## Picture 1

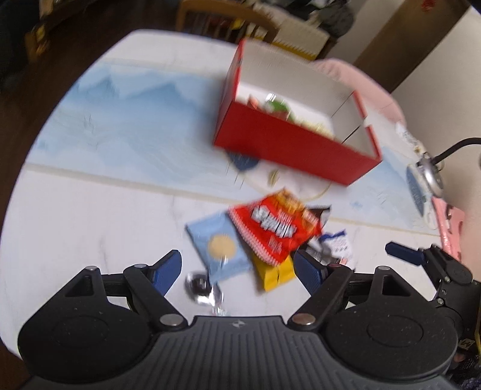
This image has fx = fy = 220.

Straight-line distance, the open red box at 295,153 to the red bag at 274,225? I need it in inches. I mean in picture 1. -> approx 5.0 inches
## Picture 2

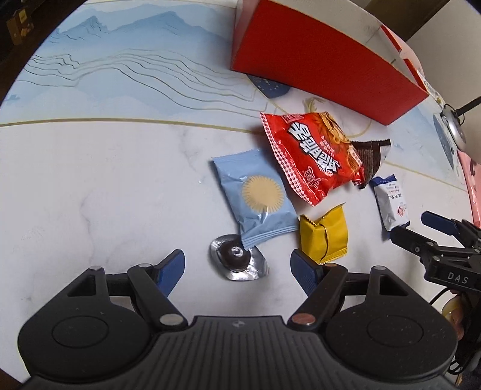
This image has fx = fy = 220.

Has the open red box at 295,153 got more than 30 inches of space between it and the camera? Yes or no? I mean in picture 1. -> No
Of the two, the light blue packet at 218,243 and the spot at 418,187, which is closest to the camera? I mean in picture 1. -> That's the light blue packet at 218,243.
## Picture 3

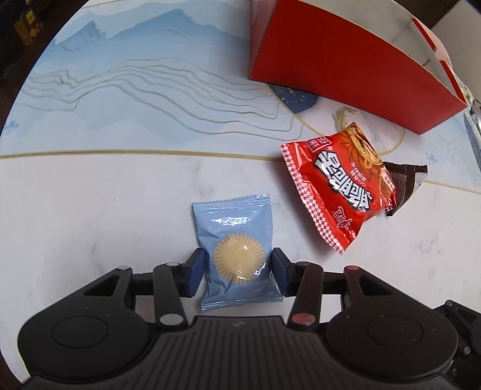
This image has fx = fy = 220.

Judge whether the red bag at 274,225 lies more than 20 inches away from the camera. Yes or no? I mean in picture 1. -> No
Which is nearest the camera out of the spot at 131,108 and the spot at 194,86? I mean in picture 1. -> the spot at 131,108
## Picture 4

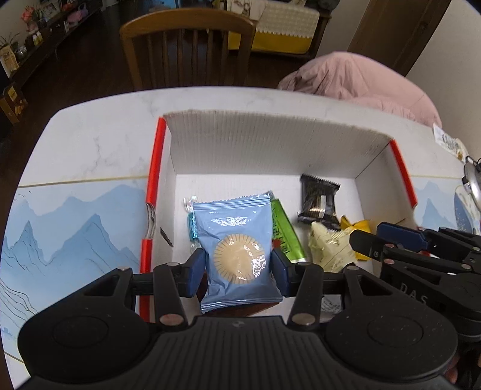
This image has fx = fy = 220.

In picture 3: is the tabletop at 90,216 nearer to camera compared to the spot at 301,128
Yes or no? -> Yes
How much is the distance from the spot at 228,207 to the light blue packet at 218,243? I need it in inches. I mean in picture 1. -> Somewhere around 2.4 inches.
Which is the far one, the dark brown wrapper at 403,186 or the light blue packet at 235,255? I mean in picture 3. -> The dark brown wrapper is more distant.
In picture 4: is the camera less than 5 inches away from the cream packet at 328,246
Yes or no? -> No
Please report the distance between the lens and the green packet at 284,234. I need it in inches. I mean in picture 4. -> About 9.9 inches.
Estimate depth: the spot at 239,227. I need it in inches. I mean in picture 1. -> Approximately 11.5 inches.
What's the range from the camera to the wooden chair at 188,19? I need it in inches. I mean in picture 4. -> The wooden chair at 188,19 sits about 21.1 inches away.
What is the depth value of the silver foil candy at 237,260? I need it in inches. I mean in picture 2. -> Around 6.8 inches.
